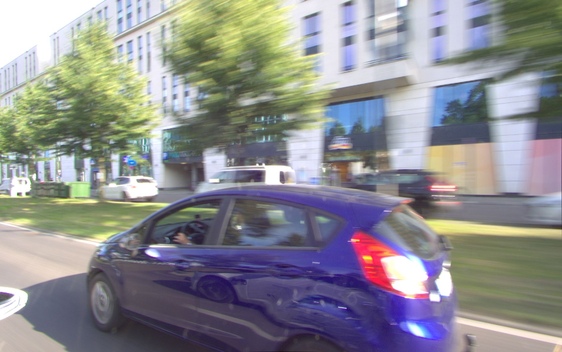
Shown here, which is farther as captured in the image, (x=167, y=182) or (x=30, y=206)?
(x=167, y=182)

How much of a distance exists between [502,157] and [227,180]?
15963 mm

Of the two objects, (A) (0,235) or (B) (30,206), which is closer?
(A) (0,235)

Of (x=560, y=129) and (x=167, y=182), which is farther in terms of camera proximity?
(x=167, y=182)

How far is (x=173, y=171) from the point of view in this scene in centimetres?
3637

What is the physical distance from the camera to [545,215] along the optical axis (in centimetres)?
770

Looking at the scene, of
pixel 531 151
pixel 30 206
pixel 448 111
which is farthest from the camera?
pixel 448 111

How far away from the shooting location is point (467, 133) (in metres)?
17.9

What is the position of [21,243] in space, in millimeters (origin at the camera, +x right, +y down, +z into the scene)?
(-6603, 1512, 7300)

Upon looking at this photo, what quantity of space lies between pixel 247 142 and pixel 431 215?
6.82m

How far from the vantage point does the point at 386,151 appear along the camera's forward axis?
852 centimetres

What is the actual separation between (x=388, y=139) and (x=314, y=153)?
1482cm

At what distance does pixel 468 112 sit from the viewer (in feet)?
58.7

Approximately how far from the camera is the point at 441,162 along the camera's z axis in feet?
61.5

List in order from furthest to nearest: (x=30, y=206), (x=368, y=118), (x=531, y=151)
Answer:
(x=368, y=118) → (x=531, y=151) → (x=30, y=206)

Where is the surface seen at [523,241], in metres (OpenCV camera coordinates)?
(5.07, 1.21, 6.01)

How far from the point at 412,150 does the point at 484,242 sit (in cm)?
1462

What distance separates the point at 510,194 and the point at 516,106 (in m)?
4.87

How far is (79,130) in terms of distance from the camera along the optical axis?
14.9 meters

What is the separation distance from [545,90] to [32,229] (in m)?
14.6

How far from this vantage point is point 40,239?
7.85m

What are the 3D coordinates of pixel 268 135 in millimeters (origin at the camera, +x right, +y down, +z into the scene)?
(-480, -1685, 10971)

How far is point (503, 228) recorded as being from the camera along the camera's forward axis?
24.3 feet
